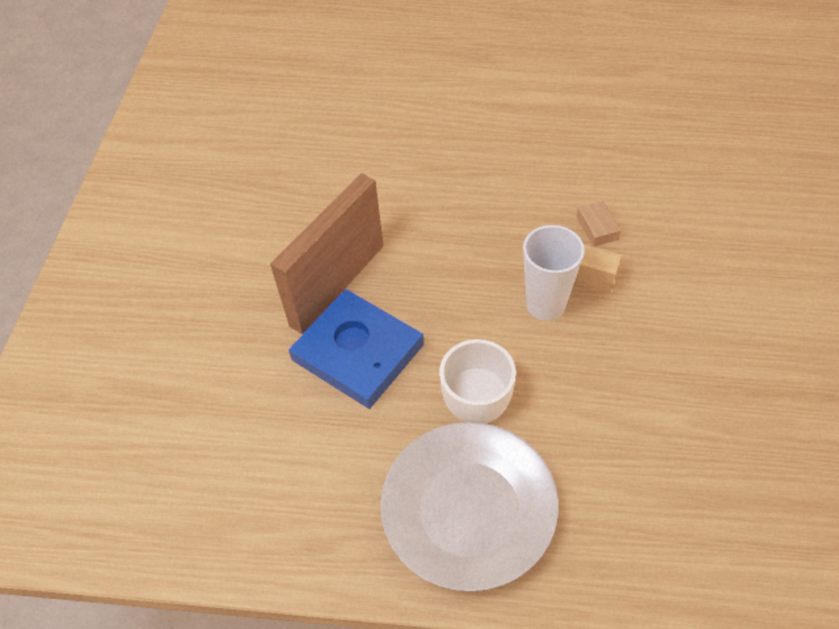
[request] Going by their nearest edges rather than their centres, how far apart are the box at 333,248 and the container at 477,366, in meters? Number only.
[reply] 0.18
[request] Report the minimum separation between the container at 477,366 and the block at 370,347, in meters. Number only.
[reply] 0.05
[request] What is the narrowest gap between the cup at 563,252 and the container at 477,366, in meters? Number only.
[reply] 0.08
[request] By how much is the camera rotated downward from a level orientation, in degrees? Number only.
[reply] 55
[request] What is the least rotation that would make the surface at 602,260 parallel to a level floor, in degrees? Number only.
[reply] 0
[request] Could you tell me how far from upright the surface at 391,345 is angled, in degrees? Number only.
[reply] 90
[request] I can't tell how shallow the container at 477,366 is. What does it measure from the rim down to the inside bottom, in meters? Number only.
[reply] 0.05
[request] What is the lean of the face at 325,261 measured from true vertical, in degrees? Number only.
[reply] 0
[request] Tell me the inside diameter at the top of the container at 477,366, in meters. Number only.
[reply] 0.08
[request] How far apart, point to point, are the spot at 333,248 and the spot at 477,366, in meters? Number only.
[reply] 0.22
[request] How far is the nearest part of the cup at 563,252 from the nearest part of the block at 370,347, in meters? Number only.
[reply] 0.13
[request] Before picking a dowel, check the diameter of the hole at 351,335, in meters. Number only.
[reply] 0.04
